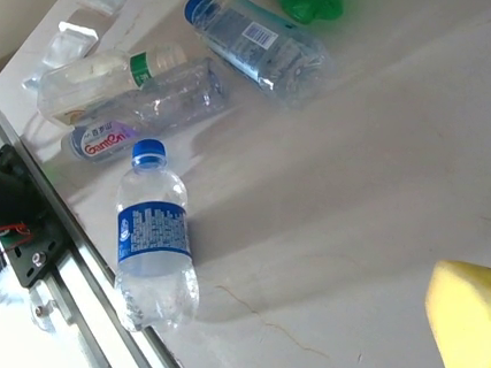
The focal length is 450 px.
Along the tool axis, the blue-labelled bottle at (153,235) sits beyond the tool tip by 19.6 centimeters.
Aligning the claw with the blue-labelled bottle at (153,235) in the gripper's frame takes 3.6 centimeters left and 15.9 centimeters down.
